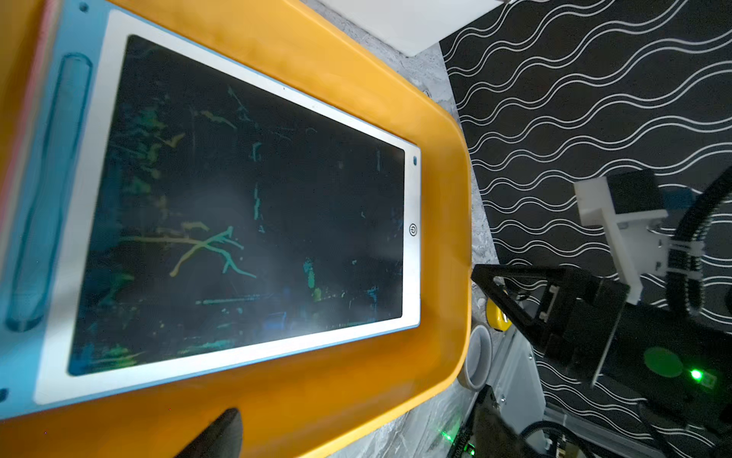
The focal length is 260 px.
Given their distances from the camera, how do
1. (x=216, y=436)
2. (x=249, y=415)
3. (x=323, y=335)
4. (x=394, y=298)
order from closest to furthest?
(x=216, y=436)
(x=249, y=415)
(x=323, y=335)
(x=394, y=298)

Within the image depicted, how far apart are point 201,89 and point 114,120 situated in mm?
49

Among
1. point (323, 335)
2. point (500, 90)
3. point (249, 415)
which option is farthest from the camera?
point (500, 90)

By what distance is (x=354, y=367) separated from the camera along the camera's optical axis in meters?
0.23

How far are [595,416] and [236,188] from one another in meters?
0.77

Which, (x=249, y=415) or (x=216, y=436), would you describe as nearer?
(x=216, y=436)

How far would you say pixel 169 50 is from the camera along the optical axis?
0.15 metres

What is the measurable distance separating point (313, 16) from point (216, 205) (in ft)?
0.43

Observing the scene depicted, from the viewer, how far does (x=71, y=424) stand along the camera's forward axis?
122 millimetres

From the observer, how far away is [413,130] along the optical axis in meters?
0.28

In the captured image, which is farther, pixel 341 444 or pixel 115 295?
pixel 341 444

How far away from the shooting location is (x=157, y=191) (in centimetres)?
14.6

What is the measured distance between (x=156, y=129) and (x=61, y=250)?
0.07 meters

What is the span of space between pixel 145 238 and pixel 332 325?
0.480 feet

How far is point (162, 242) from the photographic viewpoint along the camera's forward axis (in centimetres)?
14.6

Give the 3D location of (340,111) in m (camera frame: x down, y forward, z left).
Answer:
(-0.091, 0.232, 0.019)

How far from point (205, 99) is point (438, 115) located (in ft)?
0.69

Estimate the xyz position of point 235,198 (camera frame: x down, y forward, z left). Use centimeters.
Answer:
(-1.3, 17.3, 8.5)

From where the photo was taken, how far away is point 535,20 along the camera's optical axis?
0.36m

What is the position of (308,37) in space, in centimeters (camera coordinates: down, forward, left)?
(-11.8, 17.8, 3.7)

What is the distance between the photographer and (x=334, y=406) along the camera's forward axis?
0.19m

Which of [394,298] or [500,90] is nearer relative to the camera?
[394,298]

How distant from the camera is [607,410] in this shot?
1.623 ft
